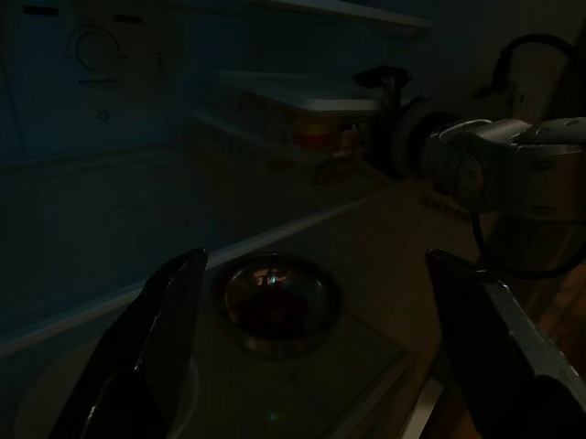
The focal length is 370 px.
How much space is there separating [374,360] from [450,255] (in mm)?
452

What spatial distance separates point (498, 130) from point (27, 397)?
1.461ft

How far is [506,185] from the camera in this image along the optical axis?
0.24 meters

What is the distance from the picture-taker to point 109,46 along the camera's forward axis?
421 millimetres

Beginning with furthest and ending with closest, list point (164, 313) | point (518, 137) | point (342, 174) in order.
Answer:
point (342, 174), point (518, 137), point (164, 313)

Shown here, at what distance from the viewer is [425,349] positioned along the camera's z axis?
513 millimetres

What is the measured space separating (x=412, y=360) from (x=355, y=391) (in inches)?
4.12

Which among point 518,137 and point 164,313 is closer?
point 164,313

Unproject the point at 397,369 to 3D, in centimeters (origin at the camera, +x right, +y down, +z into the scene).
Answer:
(13.6, 20.2, 49.0)

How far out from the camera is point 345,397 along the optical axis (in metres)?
0.45

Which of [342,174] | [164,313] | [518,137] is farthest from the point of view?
[342,174]

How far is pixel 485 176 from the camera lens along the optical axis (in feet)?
0.82

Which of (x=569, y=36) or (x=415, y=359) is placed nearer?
(x=569, y=36)

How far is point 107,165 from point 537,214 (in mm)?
468

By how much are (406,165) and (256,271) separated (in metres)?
0.27

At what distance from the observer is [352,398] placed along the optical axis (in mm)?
450

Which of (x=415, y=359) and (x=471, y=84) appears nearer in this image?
(x=471, y=84)

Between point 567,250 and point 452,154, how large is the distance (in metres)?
0.18

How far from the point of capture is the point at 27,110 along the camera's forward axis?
1.306 feet

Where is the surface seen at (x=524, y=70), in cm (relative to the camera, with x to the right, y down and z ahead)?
(21.2, -13.6, 34.1)

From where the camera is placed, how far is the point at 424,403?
0.54 meters

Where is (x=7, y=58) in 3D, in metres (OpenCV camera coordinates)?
(-0.290, -0.161, 0.372)

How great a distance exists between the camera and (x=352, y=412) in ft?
1.36
